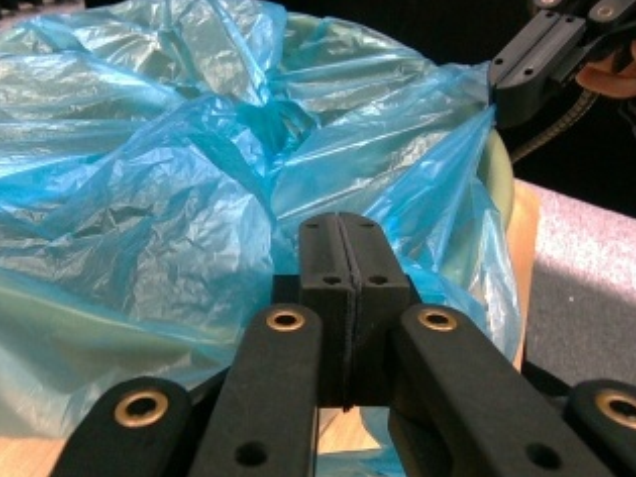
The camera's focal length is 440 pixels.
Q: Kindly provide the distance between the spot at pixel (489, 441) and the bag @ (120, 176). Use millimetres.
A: 93
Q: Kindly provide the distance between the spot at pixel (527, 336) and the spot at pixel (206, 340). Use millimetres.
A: 1163
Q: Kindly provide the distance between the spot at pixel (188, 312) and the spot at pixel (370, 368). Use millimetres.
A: 41
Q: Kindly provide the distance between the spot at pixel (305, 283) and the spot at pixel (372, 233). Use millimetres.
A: 26
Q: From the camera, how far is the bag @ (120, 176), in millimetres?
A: 103
